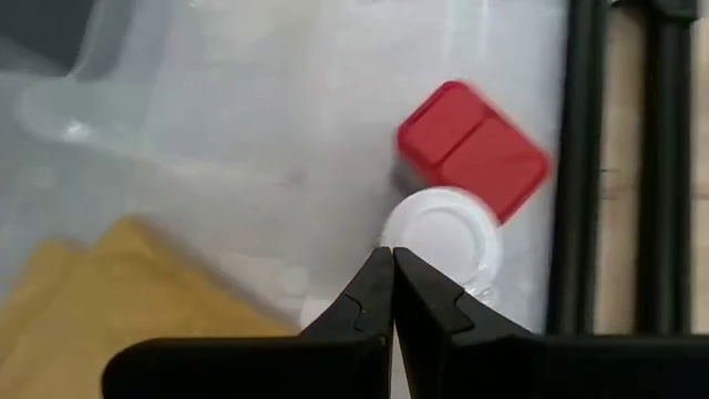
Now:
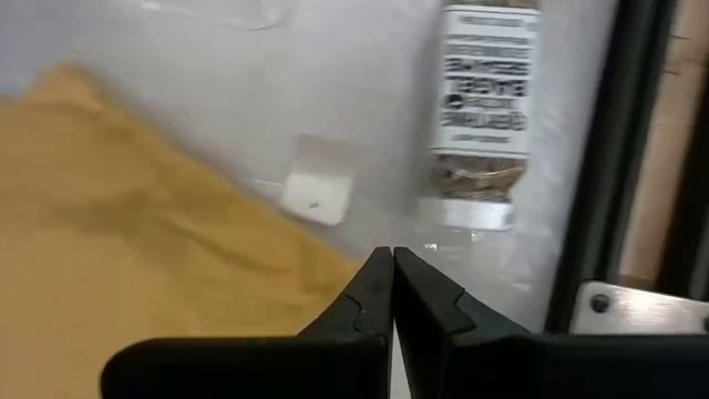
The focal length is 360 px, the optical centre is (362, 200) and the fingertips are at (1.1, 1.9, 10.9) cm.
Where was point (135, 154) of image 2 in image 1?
[180, 291]
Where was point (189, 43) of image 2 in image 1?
[226, 198]
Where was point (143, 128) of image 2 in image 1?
[188, 270]
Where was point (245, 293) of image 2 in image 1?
out of view
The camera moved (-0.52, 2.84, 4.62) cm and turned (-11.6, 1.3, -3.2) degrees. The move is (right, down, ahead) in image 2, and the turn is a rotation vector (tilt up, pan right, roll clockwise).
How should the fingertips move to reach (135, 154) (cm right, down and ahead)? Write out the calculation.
In image 1: (180, 291)
Lens distortion: small
Corrected for the turn = (180, 291) rotated by (11.6, -1.3, 3.2) degrees = (172, 207)
Disparity in y = 207 − 154 = 53 px
Pixels from centre = 207 − 200 = 7 px
Depth = (focal length × move down − pixels from centre × move ahead) ÷ disparity = (360 × 2.84 − 7 × 4.62) ÷ 53 = (1022.4 − 32.34) ÷ 53 = 990.06 ÷ 53 = 18.7 cm
Right of the camera = (x − centre x) × depth ÷ focal length = (135 − 362) × 18.7 ÷ 360 = -11.8 cm
Down from the camera = (y − centre y) × depth ÷ focal length = (154 − 200) × 18.7 ÷ 360 = -2.4 cm
Offset = (right, down, depth) − fingertips = (-11.8, -2.4, 18.7) − (1.1, 1.9, 10.9) = (-12.9, -4.3, 7.8) cm
Between the fingers? no
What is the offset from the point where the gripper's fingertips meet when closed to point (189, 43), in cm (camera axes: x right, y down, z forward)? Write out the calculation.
In image 1: (226, 198)
Lens distortion: small
Corrected for the turn = (226, 198) rotated by (11.6, -1.3, 3.2) degrees = (216, 116)
Disparity in y = 116 − 43 = 73 px
Pixels from centre = 116 − 200 = -84 px
Depth = (focal length × move down − pixels from centre × move ahead) ÷ disparity = (360 × 2.84 − (-84) × 4.62) ÷ 73 = (1022.4 − (-388.08)) ÷ 73 = 1410.48 ÷ 73 = 19.3 cm
Right of the camera = (x − centre x) × depth ÷ focal length = (189 − 362) × 19.3 ÷ 360 = -9.3 cm
Down from the camera = (y − centre y) × depth ÷ focal length = (43 − 200) × 19.3 ÷ 360 = -8.4 cm
Offset = (right, down, depth) − fingertips = (-9.3, -8.4, 19.3) − (1.1, 1.9, 10.9) = (-10.4, -10.3, 8.4) cm
Between the fingers? no
